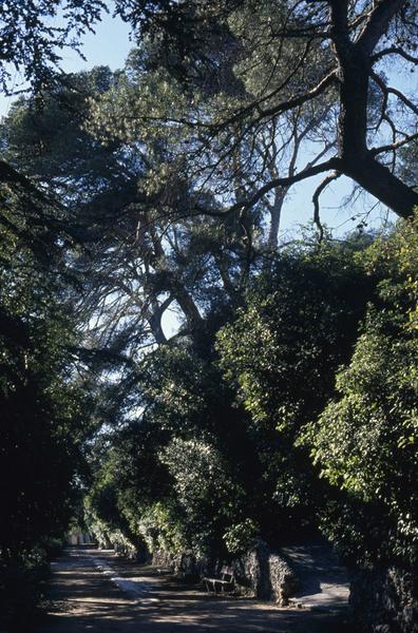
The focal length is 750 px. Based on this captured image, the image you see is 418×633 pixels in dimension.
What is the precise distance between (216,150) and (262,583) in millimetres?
10119

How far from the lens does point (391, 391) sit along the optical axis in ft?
29.1

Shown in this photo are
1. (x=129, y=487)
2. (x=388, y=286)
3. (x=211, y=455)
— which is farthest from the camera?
(x=129, y=487)

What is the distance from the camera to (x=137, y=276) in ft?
75.6

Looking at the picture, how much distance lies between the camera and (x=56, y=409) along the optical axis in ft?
49.6

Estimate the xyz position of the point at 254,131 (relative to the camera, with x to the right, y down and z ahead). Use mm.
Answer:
(962, -3879, 15773)

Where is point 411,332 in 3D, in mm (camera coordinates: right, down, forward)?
(2637, 213, 9828)

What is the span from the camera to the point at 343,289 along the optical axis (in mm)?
13055

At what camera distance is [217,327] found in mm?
21359

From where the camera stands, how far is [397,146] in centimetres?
1580

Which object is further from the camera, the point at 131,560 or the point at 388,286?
the point at 131,560

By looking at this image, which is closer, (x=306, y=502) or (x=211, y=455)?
(x=306, y=502)

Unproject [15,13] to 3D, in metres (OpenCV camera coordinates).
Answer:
(-2.31, -3.62, 8.98)

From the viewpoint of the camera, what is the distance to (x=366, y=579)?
1130 cm

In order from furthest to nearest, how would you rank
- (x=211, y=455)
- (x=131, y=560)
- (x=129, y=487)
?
(x=131, y=560) > (x=129, y=487) > (x=211, y=455)

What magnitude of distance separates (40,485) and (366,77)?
30.8 ft

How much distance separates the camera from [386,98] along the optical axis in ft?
53.1

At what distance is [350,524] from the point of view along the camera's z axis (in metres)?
11.5

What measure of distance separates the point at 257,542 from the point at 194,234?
27.8 ft

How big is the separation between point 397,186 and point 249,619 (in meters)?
8.45

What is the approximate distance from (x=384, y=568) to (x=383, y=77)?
11503 millimetres

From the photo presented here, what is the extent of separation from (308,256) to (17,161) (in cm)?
798

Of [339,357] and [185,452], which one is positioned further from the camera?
[185,452]
